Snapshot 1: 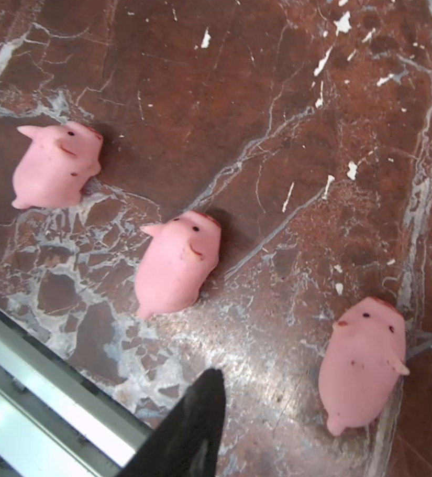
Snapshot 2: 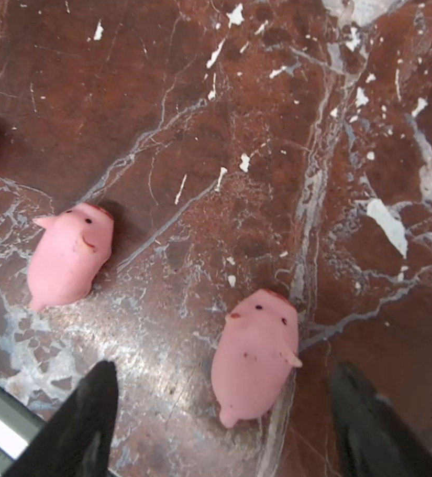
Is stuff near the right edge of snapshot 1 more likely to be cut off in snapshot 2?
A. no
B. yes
A. no

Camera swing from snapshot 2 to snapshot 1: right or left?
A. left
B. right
A. left

